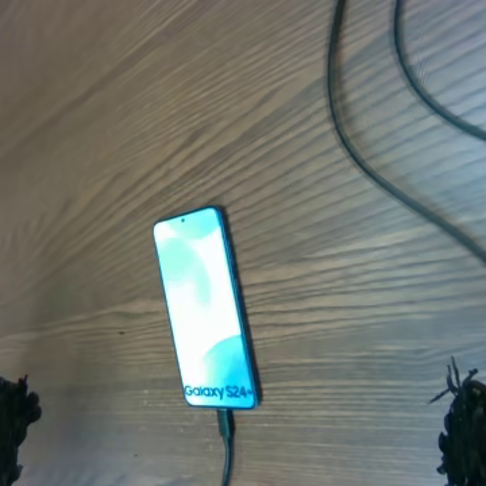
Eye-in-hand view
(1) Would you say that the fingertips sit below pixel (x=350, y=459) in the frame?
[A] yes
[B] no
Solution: [B]
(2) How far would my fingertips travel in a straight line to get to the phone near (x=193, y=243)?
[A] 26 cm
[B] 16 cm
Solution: [A]
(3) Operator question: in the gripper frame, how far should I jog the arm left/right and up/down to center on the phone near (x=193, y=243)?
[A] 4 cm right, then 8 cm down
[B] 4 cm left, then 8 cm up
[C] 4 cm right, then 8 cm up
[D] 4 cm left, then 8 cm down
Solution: [D]
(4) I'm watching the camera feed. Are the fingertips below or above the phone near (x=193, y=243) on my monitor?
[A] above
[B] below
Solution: [B]
